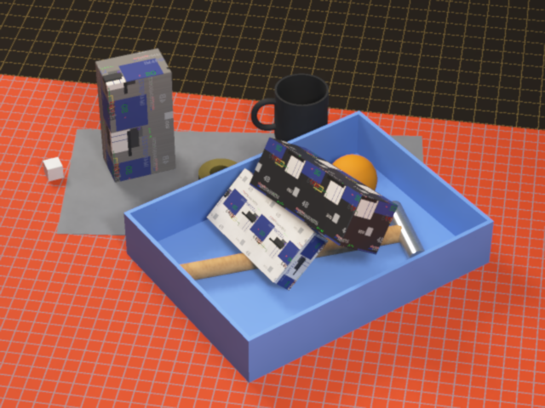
sensor-to-block at (53, 169) distance: 2.47 meters
more distant: the point at (457, 106) or the box at (136, 115): The point at (457, 106)
the point at (512, 140) depth from viewpoint: 2.55 meters
the point at (103, 148) depth value: 2.50 meters
distance camera to the point at (266, 217): 2.31 meters
